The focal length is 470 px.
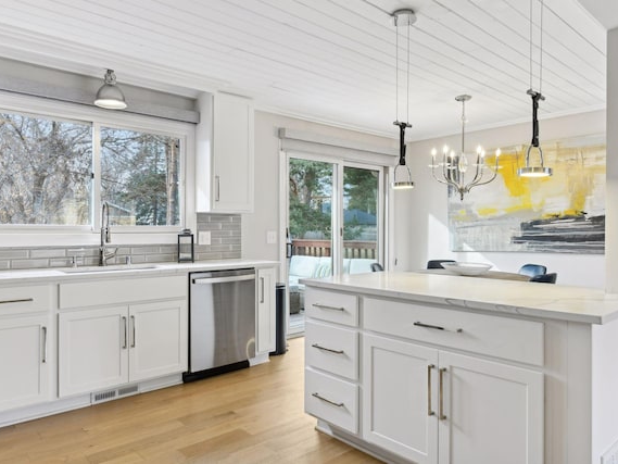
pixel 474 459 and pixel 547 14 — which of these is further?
pixel 547 14

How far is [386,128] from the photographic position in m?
5.50

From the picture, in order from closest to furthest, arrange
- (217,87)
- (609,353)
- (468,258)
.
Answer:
(609,353) → (217,87) → (468,258)

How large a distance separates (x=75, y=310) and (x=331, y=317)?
1.65 m

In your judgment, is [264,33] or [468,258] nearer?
[264,33]

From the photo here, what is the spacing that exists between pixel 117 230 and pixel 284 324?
5.47ft

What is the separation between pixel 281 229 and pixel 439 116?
204cm

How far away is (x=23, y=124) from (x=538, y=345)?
344 cm

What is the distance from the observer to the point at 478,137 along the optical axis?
541 centimetres

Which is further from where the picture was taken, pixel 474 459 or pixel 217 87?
pixel 217 87

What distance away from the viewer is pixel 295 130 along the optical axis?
471cm

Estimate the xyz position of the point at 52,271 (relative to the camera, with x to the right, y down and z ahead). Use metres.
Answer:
(-1.70, 0.26, 3.09)

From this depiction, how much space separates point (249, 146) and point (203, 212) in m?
0.72

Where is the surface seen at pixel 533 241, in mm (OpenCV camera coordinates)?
(2331, 101, 4860)

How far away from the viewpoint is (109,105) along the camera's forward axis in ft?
11.1

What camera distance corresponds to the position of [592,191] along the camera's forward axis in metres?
4.45

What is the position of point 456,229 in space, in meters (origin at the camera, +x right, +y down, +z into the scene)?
(1.75, -0.03, 5.54)

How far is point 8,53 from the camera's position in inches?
122

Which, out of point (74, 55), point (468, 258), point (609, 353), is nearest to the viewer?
point (609, 353)

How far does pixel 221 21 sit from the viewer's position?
8.84ft

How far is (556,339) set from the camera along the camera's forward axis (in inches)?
65.2

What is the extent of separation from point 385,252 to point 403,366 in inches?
149

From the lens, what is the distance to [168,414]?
292cm
